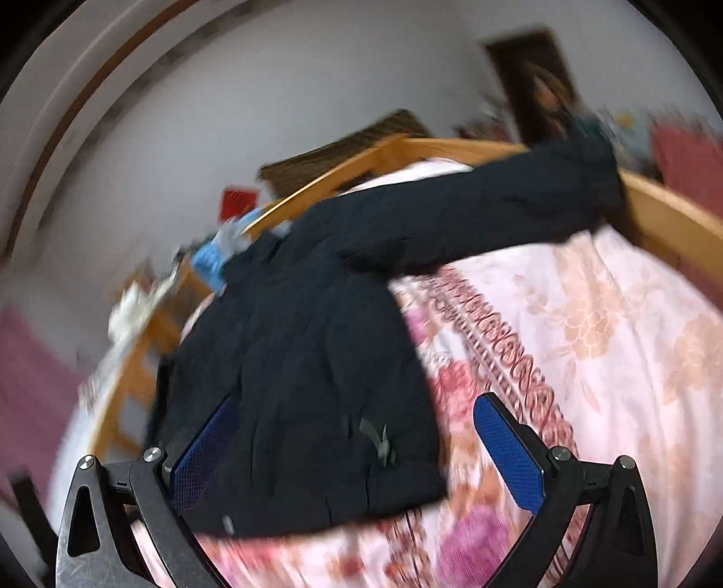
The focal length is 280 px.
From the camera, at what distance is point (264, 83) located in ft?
5.14

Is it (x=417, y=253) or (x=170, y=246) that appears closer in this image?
(x=417, y=253)

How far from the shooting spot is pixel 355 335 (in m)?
0.35

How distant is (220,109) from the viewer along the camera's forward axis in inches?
62.02

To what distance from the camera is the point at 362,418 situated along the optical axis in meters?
0.26

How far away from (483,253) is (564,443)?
22.3 cm

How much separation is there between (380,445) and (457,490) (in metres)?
0.08

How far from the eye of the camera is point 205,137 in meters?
1.66

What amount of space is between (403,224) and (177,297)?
44.54 inches

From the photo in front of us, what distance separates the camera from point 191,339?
0.60 meters

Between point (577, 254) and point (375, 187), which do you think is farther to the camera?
point (375, 187)

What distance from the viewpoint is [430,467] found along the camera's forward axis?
19.5 cm

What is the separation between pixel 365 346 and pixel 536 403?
0.21 meters

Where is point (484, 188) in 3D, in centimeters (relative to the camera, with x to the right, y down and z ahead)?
(16.1, -15.6, 30.0)

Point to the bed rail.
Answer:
(669,213)

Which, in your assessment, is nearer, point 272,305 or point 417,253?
point 417,253

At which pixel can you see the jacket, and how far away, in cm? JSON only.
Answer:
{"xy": [298, 362], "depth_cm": 36.3}

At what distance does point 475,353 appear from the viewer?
0.24 meters

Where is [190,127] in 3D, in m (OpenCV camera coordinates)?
(-1.348, -1.494, 1.572)

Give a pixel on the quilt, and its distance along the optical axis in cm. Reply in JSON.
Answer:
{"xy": [588, 362], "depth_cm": 15.3}
